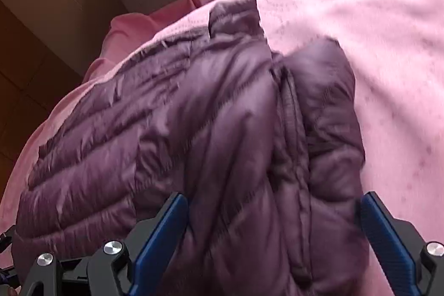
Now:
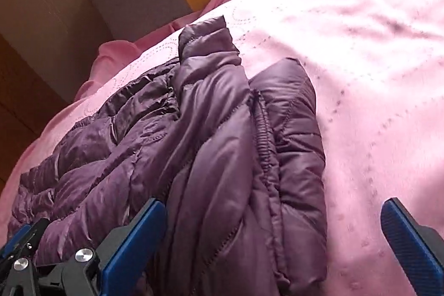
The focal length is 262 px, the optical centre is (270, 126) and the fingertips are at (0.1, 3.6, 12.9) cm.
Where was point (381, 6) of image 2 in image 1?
out of view
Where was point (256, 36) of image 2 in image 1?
[299, 32]
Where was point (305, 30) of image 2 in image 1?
[365, 32]
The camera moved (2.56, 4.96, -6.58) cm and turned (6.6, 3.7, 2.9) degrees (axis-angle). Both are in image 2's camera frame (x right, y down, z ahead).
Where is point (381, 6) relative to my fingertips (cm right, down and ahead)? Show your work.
In image 1: out of view, so can't triangulate
Estimated depth ≈ 25.6 cm
Right of the camera ≈ 12.6 cm
Down from the camera ≈ -13.7 cm
From the fingertips = (right, down, depth) - fingertips = (12.6, -13.7, 25.6) - (0.1, 3.6, 12.9) = (12.5, -17.3, 12.7) cm
Between the fingers? no
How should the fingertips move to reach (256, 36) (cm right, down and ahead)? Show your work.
In image 1: (299, 32)
Lens distortion: small
Corrected for the turn = (299, 32) rotated by (-6.6, -3.7, -2.9) degrees = (277, 64)
Disparity in y = 64 - 36 = 28 px
Pixels from centre = 64 - 126 = -62 px
Depth = (focal length × move down - pixels from centre × move ahead) / disparity = (262 × 4.96 - (-62) × (-6.58)) / 28 = (1299.52 - 407.96) / 28 = 891.56 / 28 = 31.8 cm
Right of the camera ≈ -1.9 cm
Down from the camera ≈ -11.4 cm
From the fingertips = (right, down, depth) - fingertips = (-1.9, -11.4, 31.8) - (0.1, 3.6, 12.9) = (-2.0, -15.0, 18.9) cm
Between the fingers? no
